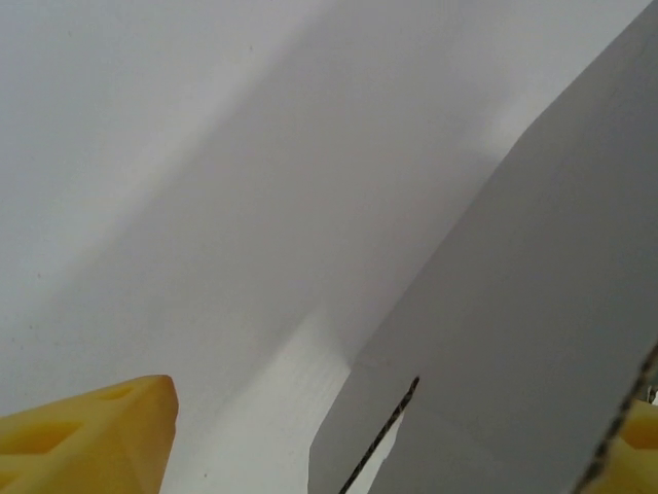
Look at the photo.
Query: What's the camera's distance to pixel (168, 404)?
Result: 9.2 cm
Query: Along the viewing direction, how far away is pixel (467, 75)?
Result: 25.7 cm
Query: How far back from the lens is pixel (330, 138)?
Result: 24.2 cm
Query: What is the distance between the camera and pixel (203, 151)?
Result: 23.5 cm
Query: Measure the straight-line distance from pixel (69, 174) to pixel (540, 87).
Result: 29.2 cm
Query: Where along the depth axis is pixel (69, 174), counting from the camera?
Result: 22.8 cm
